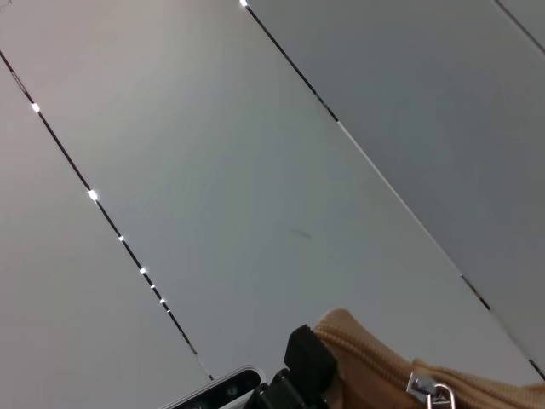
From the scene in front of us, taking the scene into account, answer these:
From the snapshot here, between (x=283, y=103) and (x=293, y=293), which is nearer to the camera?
(x=293, y=293)

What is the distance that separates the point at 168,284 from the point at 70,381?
0.18 metres

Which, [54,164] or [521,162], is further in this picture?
[54,164]

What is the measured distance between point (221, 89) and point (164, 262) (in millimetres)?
305

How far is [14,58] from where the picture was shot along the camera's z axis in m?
0.85

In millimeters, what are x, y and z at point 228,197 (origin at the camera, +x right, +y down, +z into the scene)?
(-79, -13, 815)

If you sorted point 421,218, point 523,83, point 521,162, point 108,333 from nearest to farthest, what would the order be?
point 523,83 → point 521,162 → point 108,333 → point 421,218

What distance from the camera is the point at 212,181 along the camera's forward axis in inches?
32.34

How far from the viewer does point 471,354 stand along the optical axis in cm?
77.2

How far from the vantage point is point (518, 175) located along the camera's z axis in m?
0.60

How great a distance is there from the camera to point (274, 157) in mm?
841

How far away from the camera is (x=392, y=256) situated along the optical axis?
31.78 inches

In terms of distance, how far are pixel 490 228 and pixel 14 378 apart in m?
0.68

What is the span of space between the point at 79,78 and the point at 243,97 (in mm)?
268

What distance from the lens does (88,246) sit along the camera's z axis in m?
0.77

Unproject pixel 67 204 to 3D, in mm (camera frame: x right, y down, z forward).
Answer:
(-320, -1, 789)

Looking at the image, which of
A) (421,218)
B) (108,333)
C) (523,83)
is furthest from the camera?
(421,218)

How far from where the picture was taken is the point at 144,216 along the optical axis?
79.5 cm

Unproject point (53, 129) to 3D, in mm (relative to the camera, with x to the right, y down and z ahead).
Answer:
(-357, -121, 824)

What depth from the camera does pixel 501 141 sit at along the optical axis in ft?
1.92

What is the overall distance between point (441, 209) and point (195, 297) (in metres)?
0.39

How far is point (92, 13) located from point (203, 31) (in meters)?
0.19

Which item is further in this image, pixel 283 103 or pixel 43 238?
pixel 283 103
